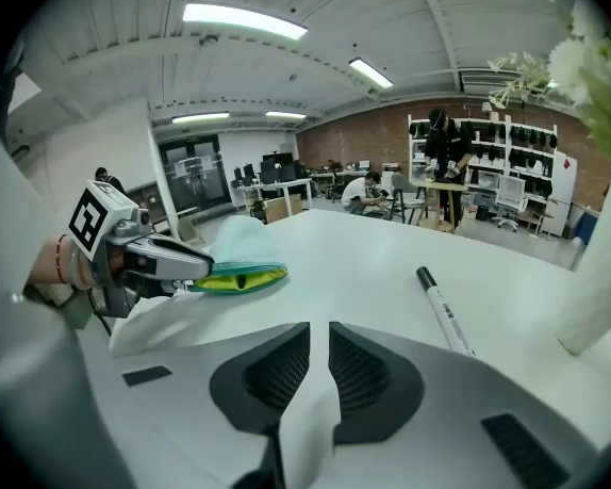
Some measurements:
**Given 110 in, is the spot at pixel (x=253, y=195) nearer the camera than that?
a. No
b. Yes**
a

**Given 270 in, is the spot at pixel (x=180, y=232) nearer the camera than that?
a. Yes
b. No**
a

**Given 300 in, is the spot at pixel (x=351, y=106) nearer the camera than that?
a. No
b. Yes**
b

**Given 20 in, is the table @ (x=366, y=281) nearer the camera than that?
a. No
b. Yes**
b

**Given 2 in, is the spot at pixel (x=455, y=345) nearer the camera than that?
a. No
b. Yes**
a

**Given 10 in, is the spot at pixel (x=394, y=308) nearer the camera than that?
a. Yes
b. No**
a

